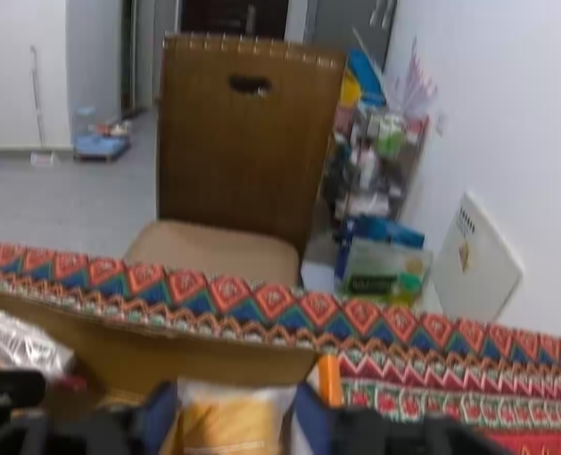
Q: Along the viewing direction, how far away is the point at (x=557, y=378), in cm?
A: That's 27 cm.
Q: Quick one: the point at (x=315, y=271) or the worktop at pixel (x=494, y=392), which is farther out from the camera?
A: Probably the point at (x=315, y=271).
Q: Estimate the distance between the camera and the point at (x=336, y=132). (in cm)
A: Approximately 211 cm.
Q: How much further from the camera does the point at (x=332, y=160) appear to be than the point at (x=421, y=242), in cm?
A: Roughly 61 cm.
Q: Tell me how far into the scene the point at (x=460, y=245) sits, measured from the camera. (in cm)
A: The depth is 110 cm.
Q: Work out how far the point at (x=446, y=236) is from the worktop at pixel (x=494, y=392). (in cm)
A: The distance is about 107 cm.
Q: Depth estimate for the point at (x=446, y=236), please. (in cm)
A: I'd say 123 cm.
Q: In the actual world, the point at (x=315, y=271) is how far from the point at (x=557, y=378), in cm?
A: That's roughly 139 cm.
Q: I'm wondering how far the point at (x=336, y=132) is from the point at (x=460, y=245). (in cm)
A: Roughly 119 cm.
